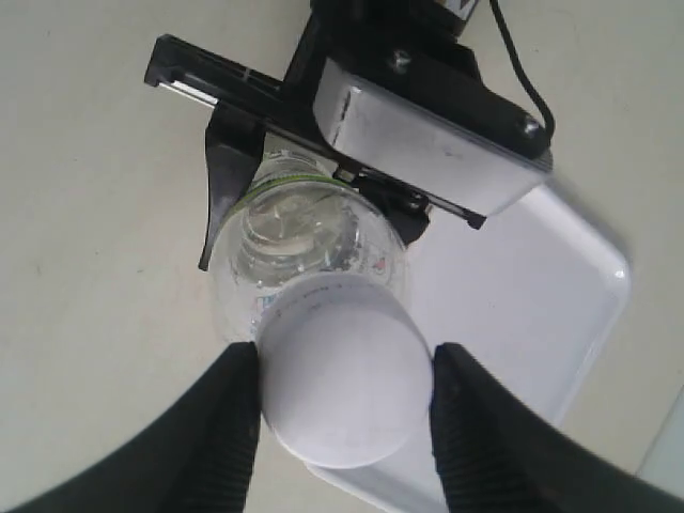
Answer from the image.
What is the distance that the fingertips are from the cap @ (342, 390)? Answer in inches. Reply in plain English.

From the fingertips, the distance to the cap @ (342, 390) comes to 1.0 inches.

